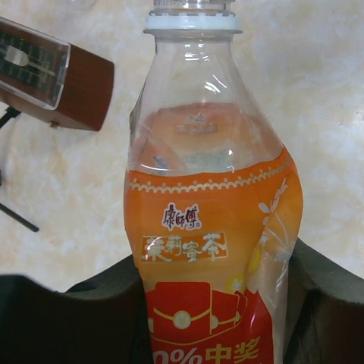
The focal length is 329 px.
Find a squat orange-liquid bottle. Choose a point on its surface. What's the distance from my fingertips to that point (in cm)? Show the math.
Where the fingertips would meet: pixel (225, 224), depth ≈ 14.9 cm
Squat orange-liquid bottle: pixel (210, 220), depth ≈ 8.4 cm
Ahead = object depth - fingertip depth = 8.4 - 14.9 = -6.5 cm
Right of the fingertips ≈ -0.4 cm
Down from the fingertips ≈ -1.0 cm
Straight-line distance = sqrt(ahead^2 + right^2 + down^2) = sqrt((-6.5)^2 + (-0.4)^2 + (-1.0)^2) = 6.6 cm
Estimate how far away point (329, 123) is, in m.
0.317
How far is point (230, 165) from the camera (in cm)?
8.8
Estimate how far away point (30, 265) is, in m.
0.435
